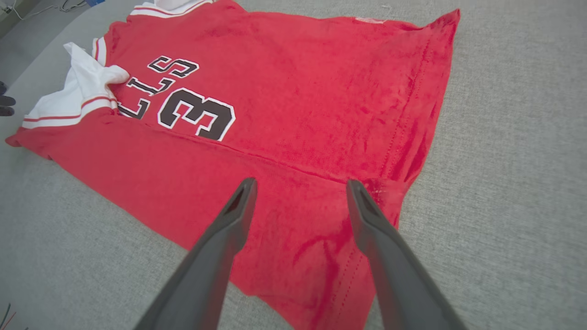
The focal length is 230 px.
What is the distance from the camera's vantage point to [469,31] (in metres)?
0.188

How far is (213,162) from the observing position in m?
0.181

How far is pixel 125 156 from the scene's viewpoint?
0.203 metres

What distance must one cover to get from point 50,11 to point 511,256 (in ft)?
11.512

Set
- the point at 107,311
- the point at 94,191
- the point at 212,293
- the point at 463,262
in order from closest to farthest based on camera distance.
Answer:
the point at 212,293 < the point at 463,262 < the point at 107,311 < the point at 94,191

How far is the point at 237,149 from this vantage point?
0.182 meters

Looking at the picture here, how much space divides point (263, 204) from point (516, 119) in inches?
7.08

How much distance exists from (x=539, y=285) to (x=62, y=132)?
16.56 inches

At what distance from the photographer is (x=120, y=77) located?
10.03 inches

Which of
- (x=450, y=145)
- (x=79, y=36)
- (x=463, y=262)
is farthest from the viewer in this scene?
(x=79, y=36)

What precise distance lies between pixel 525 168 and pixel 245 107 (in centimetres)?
20.2

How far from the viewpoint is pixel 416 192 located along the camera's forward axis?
0.141m

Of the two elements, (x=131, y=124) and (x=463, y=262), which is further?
(x=131, y=124)

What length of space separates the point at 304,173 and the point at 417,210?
0.075 metres

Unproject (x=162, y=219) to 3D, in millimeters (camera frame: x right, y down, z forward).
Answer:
(-101, 44, 174)

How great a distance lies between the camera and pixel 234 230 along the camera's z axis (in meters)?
0.079

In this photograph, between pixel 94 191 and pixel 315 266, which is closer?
pixel 315 266

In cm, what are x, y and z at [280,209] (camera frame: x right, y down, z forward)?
(-0.8, 3.0, 15.1)

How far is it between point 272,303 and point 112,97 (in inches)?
10.39

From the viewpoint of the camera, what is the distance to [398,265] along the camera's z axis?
67 mm

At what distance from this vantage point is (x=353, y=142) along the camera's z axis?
0.162 m

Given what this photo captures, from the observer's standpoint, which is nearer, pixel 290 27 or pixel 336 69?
pixel 336 69

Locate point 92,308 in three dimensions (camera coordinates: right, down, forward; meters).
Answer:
(-0.164, 0.119, 0.175)
